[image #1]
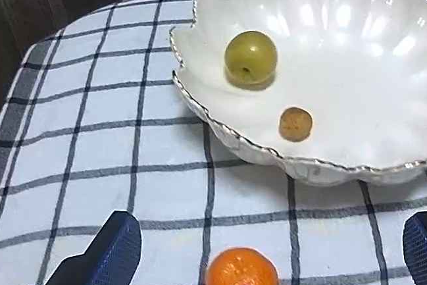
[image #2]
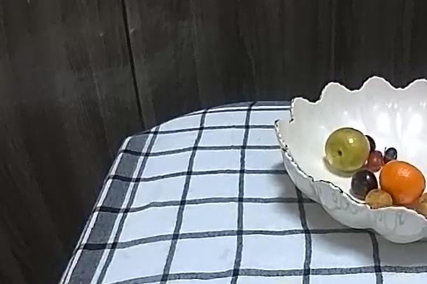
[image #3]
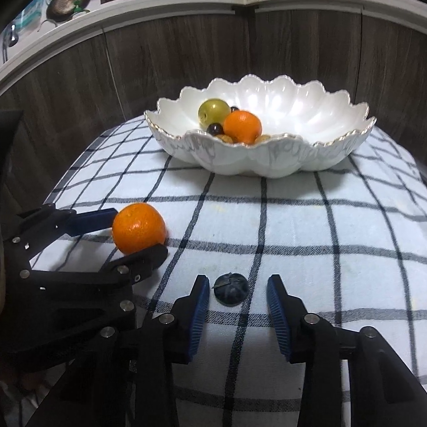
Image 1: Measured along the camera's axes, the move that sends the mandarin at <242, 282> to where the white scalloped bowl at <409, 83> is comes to 15.3 cm to the right, 12.6 cm up and 16.2 cm forward.
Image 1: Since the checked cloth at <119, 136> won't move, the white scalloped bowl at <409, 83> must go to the left in the image to meet it.
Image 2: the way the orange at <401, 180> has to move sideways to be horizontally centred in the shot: left.
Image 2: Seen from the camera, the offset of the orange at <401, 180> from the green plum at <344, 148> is 4.8 cm to the right, 3.7 cm down and 4.6 cm back.
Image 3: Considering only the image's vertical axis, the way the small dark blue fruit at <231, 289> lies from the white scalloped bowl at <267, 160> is down.
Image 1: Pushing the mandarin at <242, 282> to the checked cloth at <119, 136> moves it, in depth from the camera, farther
